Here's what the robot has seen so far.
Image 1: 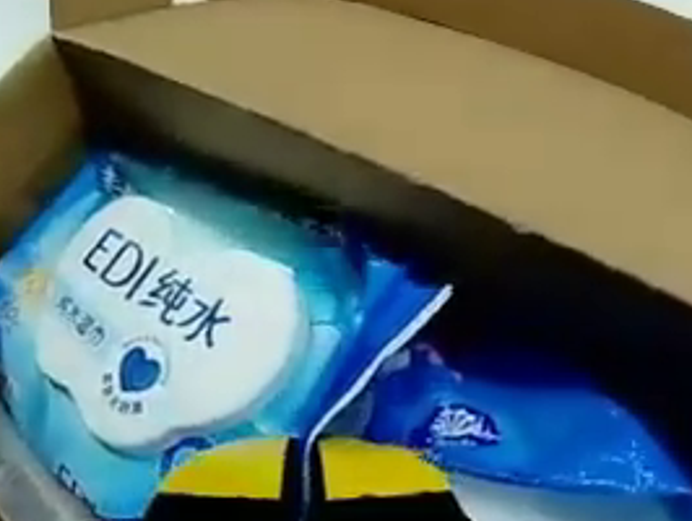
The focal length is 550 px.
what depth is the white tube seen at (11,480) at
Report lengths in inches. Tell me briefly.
It's roughly 6.0 in from the lens.

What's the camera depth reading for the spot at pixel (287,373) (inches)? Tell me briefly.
I'd say 5.6 in.

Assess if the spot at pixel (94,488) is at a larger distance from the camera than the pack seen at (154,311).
no

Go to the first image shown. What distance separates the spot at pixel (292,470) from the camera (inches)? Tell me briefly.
That's 3.8 in.

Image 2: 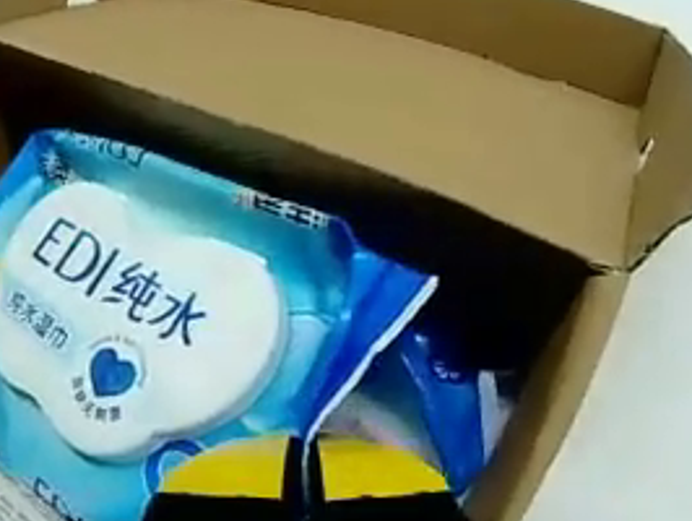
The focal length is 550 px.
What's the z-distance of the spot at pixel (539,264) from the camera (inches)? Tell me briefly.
Roughly 4.6 in.

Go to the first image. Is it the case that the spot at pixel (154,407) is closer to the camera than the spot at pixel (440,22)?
yes

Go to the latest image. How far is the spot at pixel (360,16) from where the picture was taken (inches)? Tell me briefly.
10.4 in, roughly.

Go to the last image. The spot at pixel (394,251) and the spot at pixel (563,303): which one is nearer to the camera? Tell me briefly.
The closer one is the spot at pixel (563,303).

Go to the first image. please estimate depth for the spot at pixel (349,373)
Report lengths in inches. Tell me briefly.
That's 5.0 in.

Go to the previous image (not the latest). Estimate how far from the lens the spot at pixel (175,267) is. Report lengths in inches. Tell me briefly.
6.6 in from the camera.

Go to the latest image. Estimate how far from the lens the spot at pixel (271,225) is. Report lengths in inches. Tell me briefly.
Estimated at 5.6 in.

